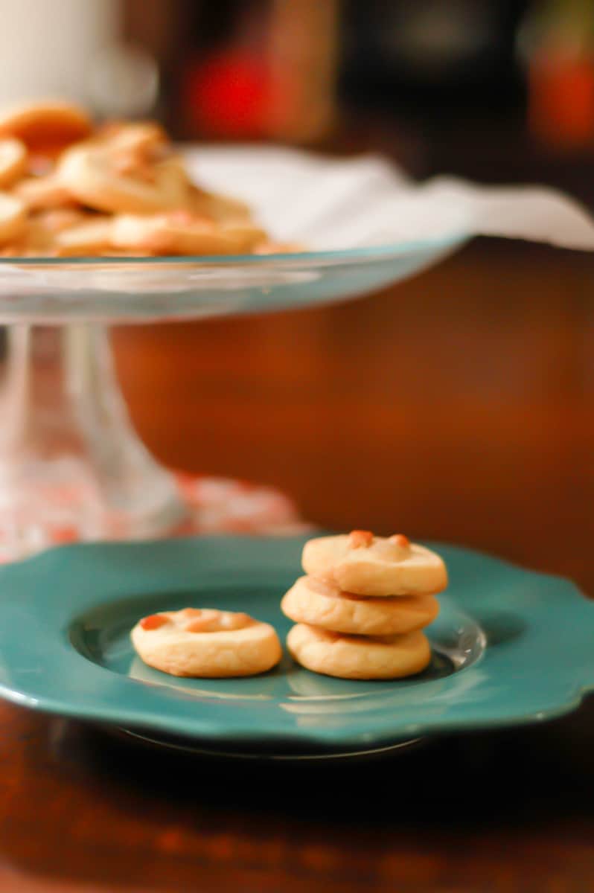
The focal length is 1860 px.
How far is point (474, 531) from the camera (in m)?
0.874
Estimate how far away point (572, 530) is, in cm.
86.3
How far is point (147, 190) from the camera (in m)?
0.826
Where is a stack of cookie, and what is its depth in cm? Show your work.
Location: (363, 606)
Edge pixels: (290, 652), (441, 559)
Span in the image = sqrt((441 - 290)^2 + (652 - 559)^2) = 177 px
True span: about 5.7 cm
Distance = focal length * true span / span in the image = 1860 * 5.7 / 177 = 59.9 cm
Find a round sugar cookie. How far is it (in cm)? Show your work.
Location: (356, 609)
Edge pixels: (282, 602), (434, 618)
Span in the image = sqrt((434 - 282)^2 + (618 - 602)^2) = 153 px
True span: about 4.9 cm
Distance = focal length * true span / span in the image = 1860 * 4.9 / 153 = 59.6 cm
